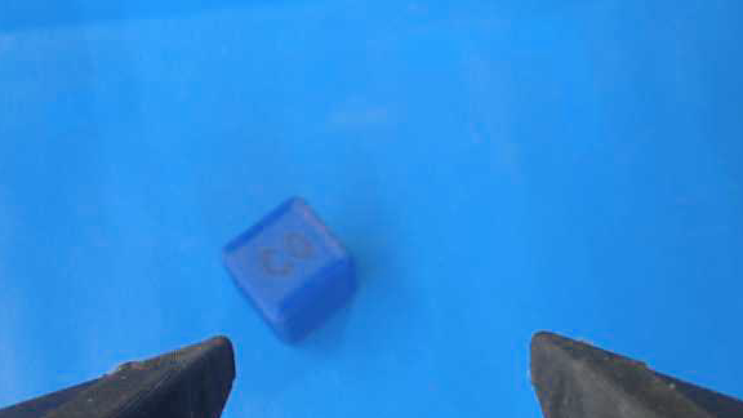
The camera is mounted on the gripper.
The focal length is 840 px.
width across the block at 288,266 - 0.04 meters
the block at 288,266 camera distance - 0.34 meters
